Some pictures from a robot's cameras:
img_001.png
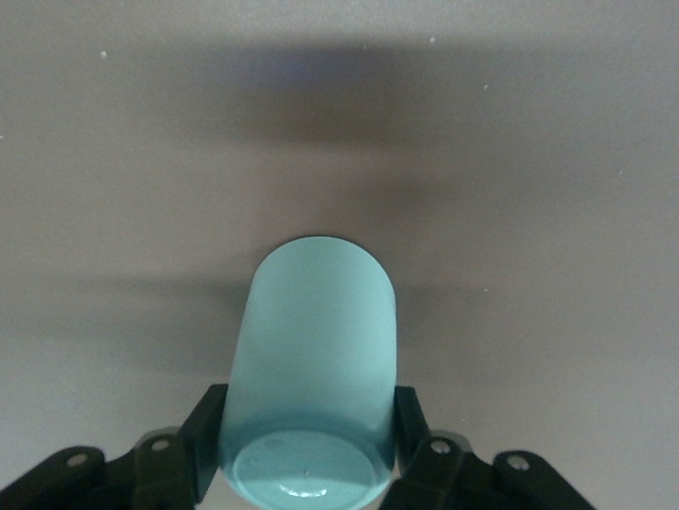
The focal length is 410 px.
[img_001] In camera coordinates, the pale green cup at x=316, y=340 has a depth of 13.5 cm.
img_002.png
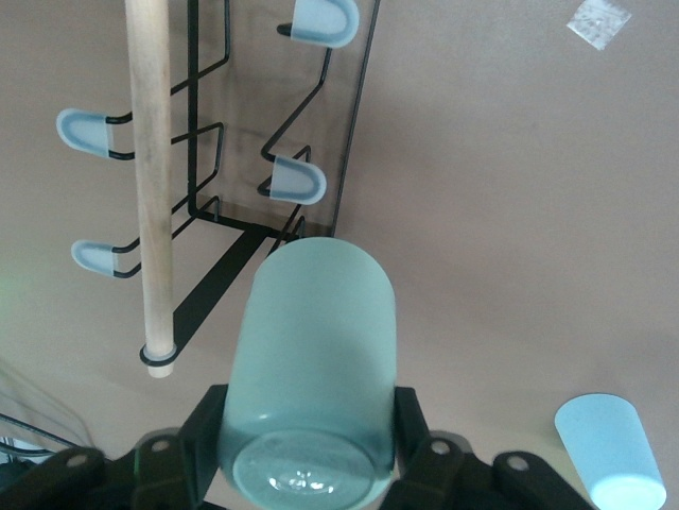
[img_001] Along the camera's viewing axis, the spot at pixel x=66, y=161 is 16.5 cm out.
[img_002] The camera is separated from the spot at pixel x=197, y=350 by 46.5 cm.
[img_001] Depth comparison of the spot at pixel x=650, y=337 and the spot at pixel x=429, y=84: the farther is the spot at pixel x=650, y=337.
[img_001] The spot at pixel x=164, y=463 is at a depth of 10.7 cm.
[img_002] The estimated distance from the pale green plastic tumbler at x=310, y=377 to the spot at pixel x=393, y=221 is 24.0 cm.
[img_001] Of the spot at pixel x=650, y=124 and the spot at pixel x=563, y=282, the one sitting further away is the spot at pixel x=563, y=282.
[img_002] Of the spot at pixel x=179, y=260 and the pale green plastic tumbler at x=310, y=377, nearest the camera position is the pale green plastic tumbler at x=310, y=377.
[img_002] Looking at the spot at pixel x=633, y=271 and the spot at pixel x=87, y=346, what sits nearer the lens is the spot at pixel x=633, y=271.
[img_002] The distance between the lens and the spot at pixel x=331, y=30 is 15.2 cm.
